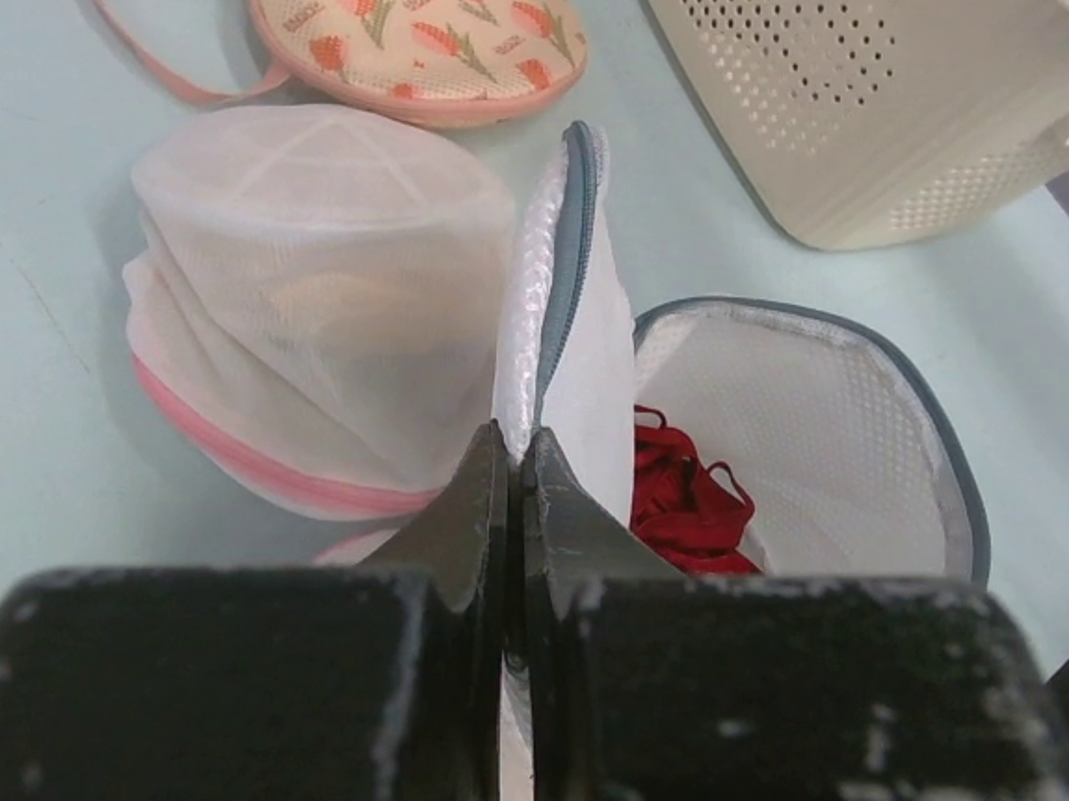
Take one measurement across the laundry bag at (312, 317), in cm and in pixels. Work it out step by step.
True span: about 17.0 cm
Edges: (294, 509), (332, 107)
Span in pixels = sqrt((332 - 294)^2 + (509 - 107)^2) = 404 px
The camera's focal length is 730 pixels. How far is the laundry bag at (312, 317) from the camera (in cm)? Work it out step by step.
Depth = focal length * true span / span in pixels = 730 * 17.0 / 404 = 30.7 cm
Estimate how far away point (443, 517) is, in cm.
9.6
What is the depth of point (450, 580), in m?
0.075
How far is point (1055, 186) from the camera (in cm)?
57.0
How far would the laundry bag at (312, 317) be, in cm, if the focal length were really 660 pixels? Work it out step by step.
Depth = focal length * true span / span in pixels = 660 * 17.0 / 404 = 27.8 cm
